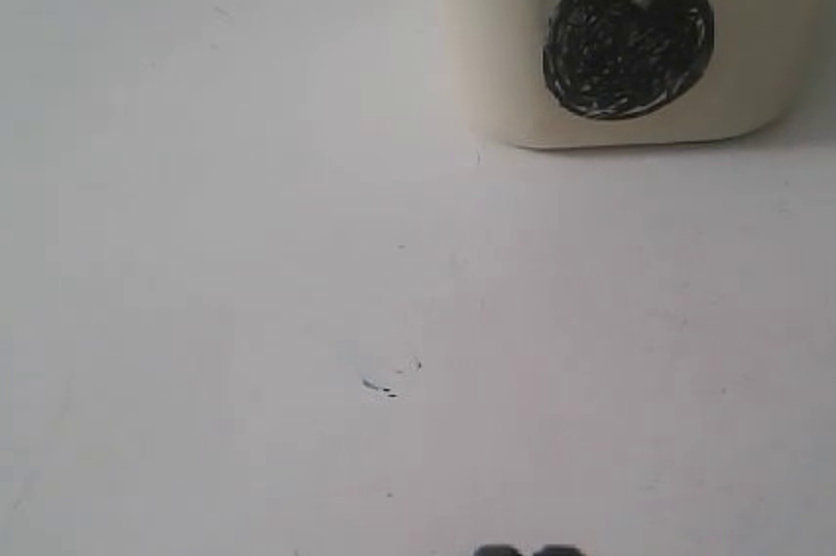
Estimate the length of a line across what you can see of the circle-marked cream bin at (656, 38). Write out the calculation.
Actual size ≈ 15.1 cm
Opposite edges: (449, 39), (811, 39)
Apparent size = 811 − 449 = 362 px
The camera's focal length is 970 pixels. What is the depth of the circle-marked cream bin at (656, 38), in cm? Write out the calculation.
Depth = focal length × actual size ÷ apparent size = 970 × 15.1 ÷ 362 = 40.5 cm
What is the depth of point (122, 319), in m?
0.355
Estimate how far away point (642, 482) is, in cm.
29.0
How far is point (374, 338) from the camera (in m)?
0.343
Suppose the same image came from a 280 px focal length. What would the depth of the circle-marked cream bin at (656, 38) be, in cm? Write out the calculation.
Depth = focal length × actual size ÷ apparent size = 280 × 15.1 ÷ 362 = 11.7 cm
